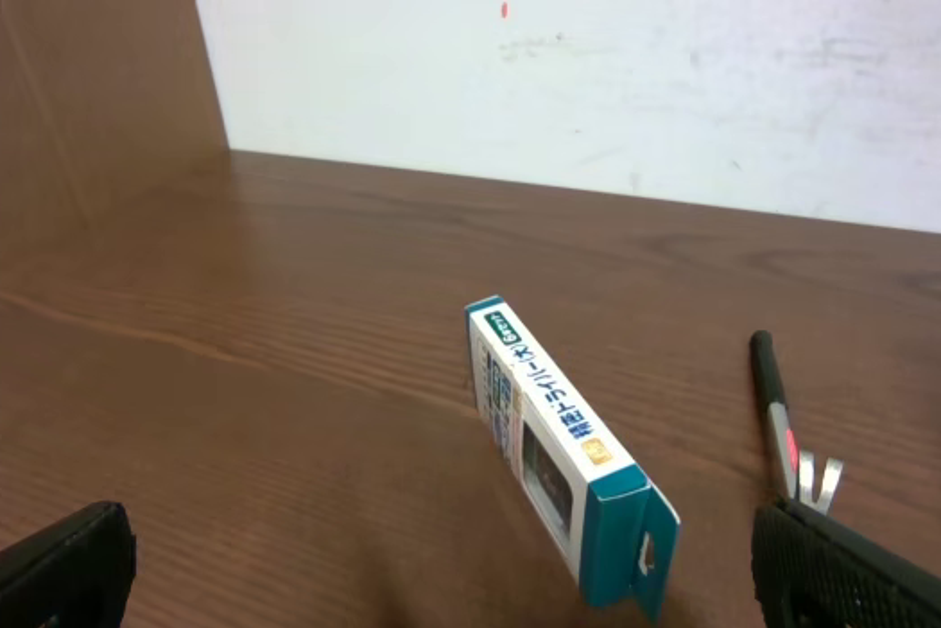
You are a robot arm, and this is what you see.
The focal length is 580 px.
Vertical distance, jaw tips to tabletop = 16.3 centimeters
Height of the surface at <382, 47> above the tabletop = 12.9 centimeters
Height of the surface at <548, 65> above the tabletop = 12.1 centimeters
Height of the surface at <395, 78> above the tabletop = 9.8 centimeters
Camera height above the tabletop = 24.6 centimeters
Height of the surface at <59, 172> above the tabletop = 5.4 centimeters
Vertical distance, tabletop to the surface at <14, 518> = 0.0 centimeters
